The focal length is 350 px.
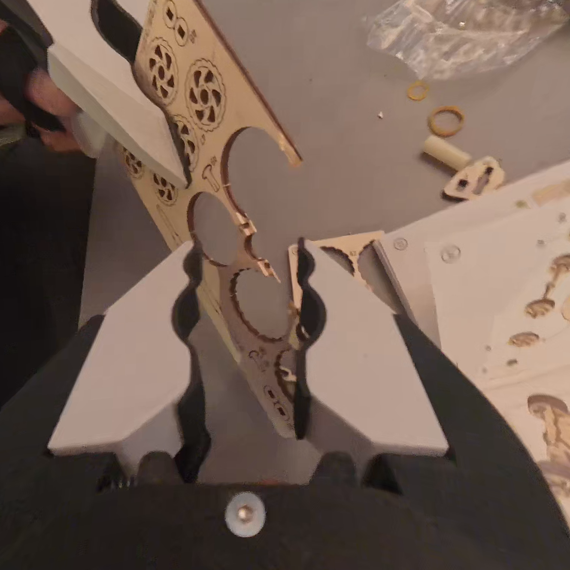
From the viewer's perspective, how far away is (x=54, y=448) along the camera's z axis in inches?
2.29

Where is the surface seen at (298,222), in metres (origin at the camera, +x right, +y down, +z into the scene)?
(0.006, -0.040, 0.217)

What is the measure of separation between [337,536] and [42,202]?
309 mm

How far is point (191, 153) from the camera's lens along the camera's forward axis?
0.129 meters

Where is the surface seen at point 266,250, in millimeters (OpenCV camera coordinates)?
(-13, -22, 215)

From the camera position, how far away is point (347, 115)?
0.764ft

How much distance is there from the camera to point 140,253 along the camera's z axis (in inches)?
9.03

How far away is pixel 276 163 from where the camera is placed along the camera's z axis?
232 millimetres

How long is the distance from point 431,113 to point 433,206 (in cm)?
6.4

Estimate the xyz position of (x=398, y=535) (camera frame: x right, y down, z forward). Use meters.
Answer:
(0.015, 0.034, 0.051)

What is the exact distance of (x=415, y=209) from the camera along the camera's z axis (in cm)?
20.7

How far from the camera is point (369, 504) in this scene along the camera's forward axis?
53 mm

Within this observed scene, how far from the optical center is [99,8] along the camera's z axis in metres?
0.139

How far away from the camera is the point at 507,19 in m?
0.226

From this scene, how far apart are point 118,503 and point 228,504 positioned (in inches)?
0.63

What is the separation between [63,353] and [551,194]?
0.212 metres
